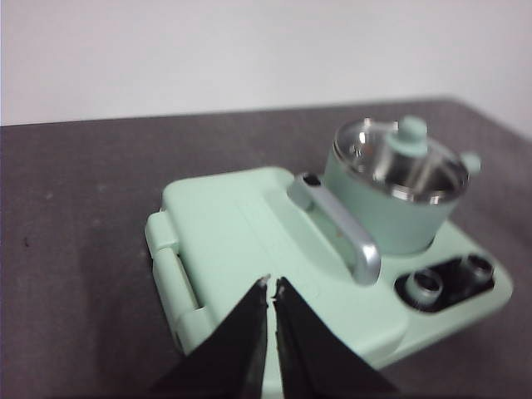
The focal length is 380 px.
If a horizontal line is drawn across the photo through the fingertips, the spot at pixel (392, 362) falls below it.
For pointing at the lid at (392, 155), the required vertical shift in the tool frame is down.
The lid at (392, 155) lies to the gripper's right.
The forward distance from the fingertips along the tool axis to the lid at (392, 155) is 319 millimetres.
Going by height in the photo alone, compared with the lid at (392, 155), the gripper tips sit lower.
